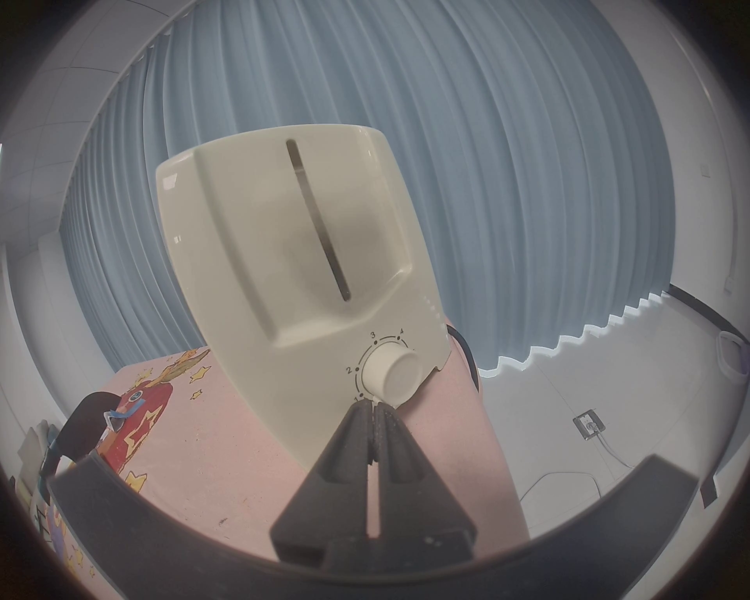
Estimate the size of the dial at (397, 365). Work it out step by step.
Physical size ≈ 2.7 cm
Edge pixels: (375, 397), (410, 349)
Size in the image = √((410 − 375)² + (397 − 349)²) = 59 px
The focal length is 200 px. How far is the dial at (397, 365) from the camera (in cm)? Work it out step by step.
Depth = focal length × physical size ÷ size in the image = 200 × 2.7 ÷ 59 = 9.2 cm
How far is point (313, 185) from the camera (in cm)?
7.5
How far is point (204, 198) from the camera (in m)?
0.048
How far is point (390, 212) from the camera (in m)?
0.096
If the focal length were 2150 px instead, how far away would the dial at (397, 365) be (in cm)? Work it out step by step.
Depth = focal length × physical size ÷ size in the image = 2150 × 2.7 ÷ 59 = 98.4 cm
